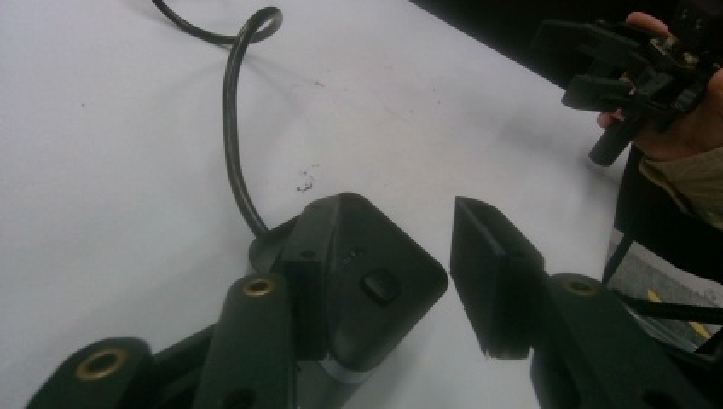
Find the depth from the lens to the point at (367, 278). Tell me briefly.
13.1 cm or so.
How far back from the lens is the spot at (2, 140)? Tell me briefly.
Close to 19.0 cm.
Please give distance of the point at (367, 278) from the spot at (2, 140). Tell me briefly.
My estimate is 20.5 cm.
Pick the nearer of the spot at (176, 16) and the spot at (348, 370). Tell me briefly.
Looks like the spot at (348, 370).
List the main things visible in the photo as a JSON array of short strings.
["black gripper jaws", "black box-shaped device", "black cable", "white tabletop", "person's hand", "black handheld gripper device"]
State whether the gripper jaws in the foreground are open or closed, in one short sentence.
The gripper jaws are open.
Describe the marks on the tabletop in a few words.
small dark specks and smudges
